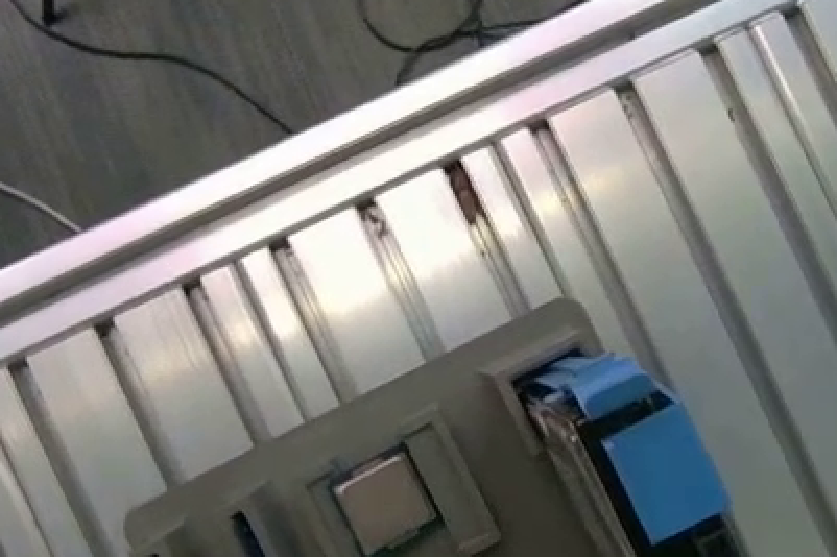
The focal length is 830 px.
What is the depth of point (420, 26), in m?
1.20
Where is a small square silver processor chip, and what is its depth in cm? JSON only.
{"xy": [387, 507], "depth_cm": 32.5}
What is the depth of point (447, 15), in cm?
120.5
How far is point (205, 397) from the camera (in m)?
0.34
